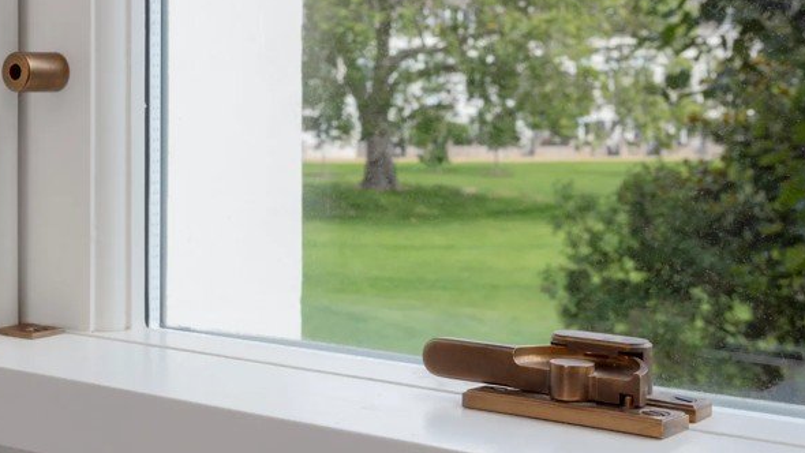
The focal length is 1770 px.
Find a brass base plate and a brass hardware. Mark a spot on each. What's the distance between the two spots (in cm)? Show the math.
Brass base plate: at (576, 411), depth ≈ 51.6 cm
Brass hardware: at (568, 382), depth ≈ 51.9 cm
Gap in the image plane ≈ 0.8 cm
Depth gap = 51.9 - 51.6 = 0.3 cm
Distance = √(gap in the image plane² + depth gap²) = √(0.8² + 0.3²) = 0.9 cm
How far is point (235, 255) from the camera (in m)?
0.67
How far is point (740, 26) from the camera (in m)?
0.53
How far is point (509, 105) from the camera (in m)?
0.58
